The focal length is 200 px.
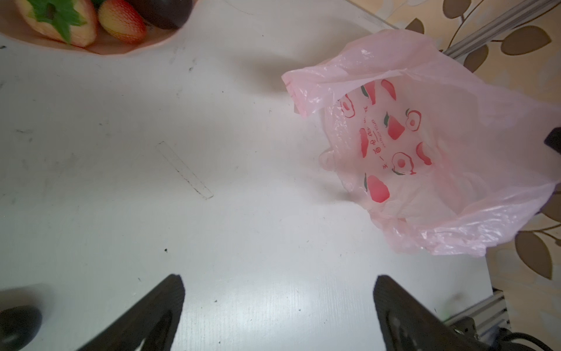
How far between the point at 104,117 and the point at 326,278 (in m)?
0.365

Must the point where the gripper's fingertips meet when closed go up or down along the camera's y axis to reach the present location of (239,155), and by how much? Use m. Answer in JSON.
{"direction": "up", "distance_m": 0.079}

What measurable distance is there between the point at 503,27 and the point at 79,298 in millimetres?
1083

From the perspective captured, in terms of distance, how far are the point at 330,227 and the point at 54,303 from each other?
0.339m

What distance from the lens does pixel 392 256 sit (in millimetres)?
393

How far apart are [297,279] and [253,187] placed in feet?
0.482

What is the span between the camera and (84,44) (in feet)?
0.632

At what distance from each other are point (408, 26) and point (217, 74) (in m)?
0.630

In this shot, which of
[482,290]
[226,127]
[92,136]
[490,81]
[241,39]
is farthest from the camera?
[490,81]

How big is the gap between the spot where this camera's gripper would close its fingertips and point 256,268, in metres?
0.193

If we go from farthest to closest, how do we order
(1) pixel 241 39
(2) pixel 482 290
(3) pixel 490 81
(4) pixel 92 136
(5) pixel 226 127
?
(3) pixel 490 81 → (2) pixel 482 290 → (1) pixel 241 39 → (5) pixel 226 127 → (4) pixel 92 136

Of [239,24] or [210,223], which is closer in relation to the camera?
[210,223]

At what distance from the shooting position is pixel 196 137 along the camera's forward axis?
0.873ft

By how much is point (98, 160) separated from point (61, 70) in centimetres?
10.1

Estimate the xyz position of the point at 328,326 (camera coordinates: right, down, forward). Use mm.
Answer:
(77, 220, 305)

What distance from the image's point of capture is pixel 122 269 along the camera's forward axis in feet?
0.686

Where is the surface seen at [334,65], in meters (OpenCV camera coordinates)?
(0.073, -0.137, 0.260)

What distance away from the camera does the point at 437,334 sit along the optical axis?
60 millimetres

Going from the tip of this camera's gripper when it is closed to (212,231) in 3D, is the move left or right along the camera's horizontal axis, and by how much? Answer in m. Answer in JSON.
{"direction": "left", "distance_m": 0.087}

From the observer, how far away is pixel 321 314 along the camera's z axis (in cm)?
30.3

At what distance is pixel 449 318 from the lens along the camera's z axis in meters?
0.440

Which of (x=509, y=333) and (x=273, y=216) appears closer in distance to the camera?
(x=273, y=216)

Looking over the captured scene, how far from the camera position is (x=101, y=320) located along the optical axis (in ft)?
0.641

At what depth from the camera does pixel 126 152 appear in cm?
22.8

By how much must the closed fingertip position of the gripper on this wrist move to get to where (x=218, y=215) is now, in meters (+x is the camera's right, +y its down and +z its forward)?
(-0.081, -0.001, 0.167)

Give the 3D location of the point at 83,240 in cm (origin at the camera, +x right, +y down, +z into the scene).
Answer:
(-20.1, 6.2, 20.0)

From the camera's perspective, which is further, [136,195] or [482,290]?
[482,290]
